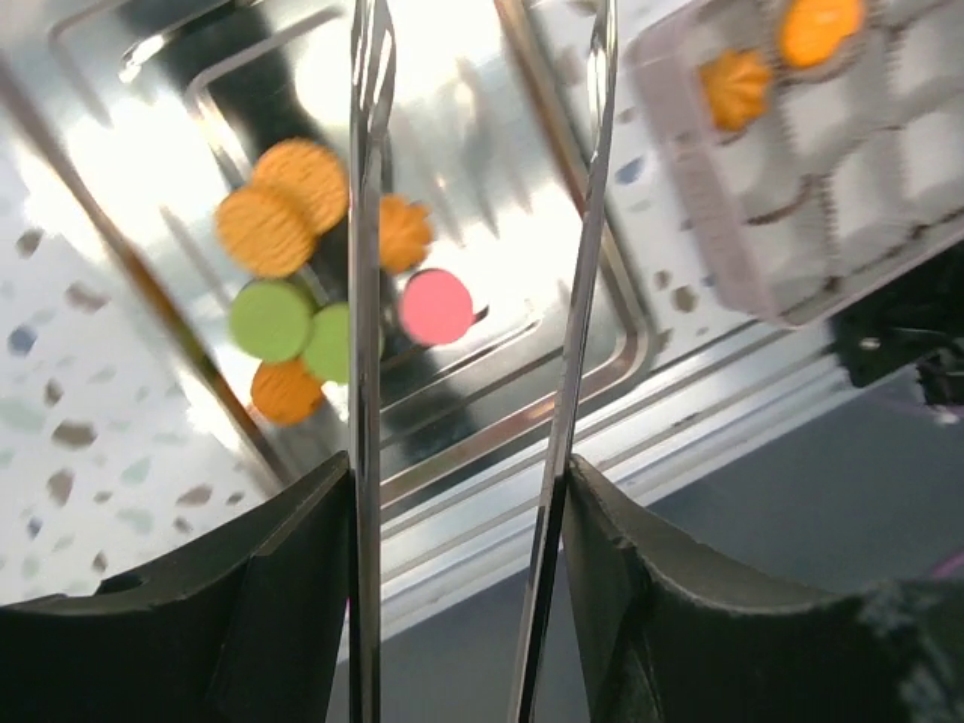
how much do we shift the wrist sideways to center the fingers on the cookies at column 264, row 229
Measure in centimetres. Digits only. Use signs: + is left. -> +10.4
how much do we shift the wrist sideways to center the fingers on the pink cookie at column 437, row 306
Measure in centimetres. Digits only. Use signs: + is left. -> +2.2
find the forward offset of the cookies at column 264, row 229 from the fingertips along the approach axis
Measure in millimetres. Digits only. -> 166
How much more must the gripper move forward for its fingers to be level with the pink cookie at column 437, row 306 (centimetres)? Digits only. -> 16.9
